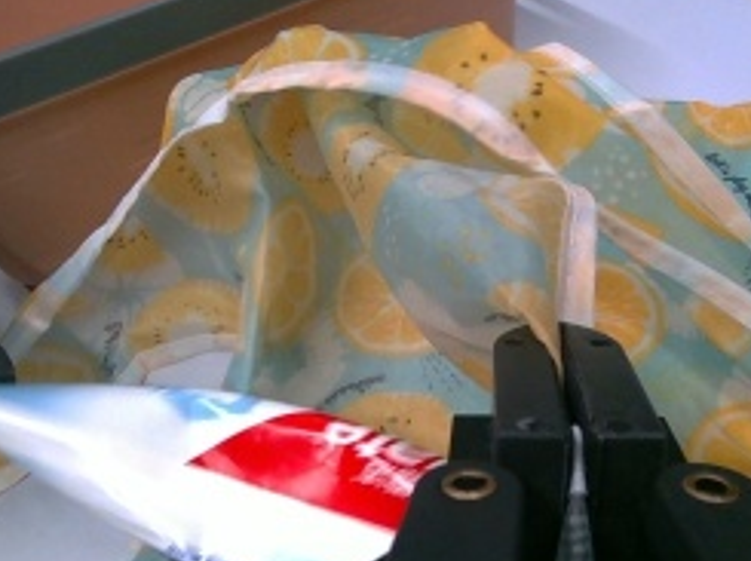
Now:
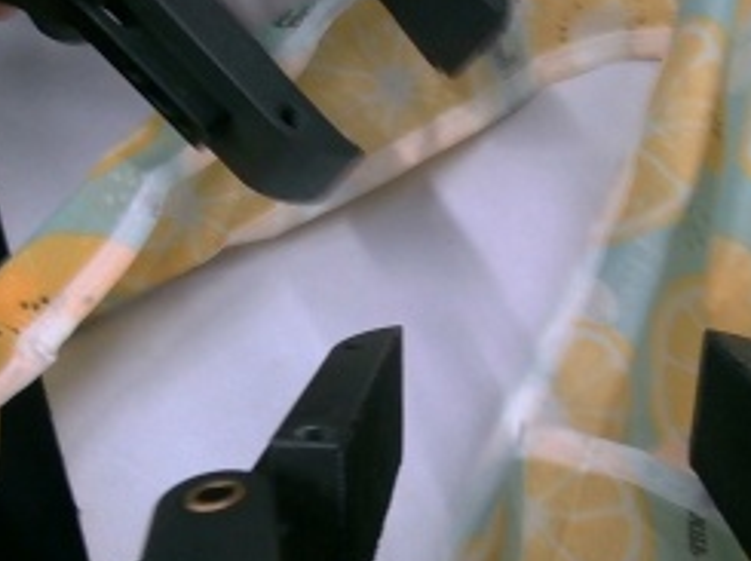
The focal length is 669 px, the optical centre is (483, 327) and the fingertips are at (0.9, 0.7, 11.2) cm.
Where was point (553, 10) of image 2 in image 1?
[148, 325]
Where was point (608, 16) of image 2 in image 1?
[194, 325]
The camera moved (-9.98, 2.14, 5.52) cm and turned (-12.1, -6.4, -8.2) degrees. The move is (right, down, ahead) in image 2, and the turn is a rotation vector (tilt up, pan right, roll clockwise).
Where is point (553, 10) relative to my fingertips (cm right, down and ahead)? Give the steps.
Match in image 1: (148, 325)
Lens distortion: small
With the camera's turn undone = (148, 325) rotated by (12.1, 6.4, 8.2) degrees = (242, 143)
Parallax in x = 242 - 553 = -311 px
Pixels from centre = 242 - 483 = -241 px
Depth = (focal length · move right - pixels from centre · move ahead) / parallax = (669 · (-9.98) - (-241) · 5.52) / (-311) = (-6676.62 - (-1330.32)) / (-311) = -5346.3 / (-311) = 17.2 cm
Right of the camera = (x - centre x) · depth / focal length = (553 - 483) · 17.2 / 669 = 1.8 cm
Down from the camera = (y - centre y) · depth / focal length = (10 - 327) · 17.2 / 669 = -8.2 cm
From the fingertips = (right, down, depth) - fingertips = (1.8, -8.2, 17.2) - (0.9, 0.7, 11.2) = (0.9, -8.9, 6.0) cm
Between the fingers? no
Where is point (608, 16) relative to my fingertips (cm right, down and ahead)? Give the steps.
Match in image 1: (194, 325)
Lens distortion: small
With the camera's turn undone = (194, 325) rotated by (12.1, 6.4, 8.2) degrees = (285, 149)
Parallax in x = 285 - 608 = -323 px
Pixels from centre = 285 - 483 = -198 px
Depth = (focal length · move right - pixels from centre · move ahead) / parallax = (669 · (-9.98) - (-198) · 5.52) / (-323) = (-6676.62 - (-1092.96)) / (-323) = -5583.66 / (-323) = 17.3 cm
Right of the camera = (x - centre x) · depth / focal length = (608 - 483) · 17.3 / 669 = 3.2 cm
Down from the camera = (y - centre y) · depth / focal length = (16 - 327) · 17.3 / 669 = -8.0 cm
From the fingertips = (right, down, depth) - fingertips = (3.2, -8.0, 17.3) - (0.9, 0.7, 11.2) = (2.3, -8.7, 6.1) cm
Between the fingers? no
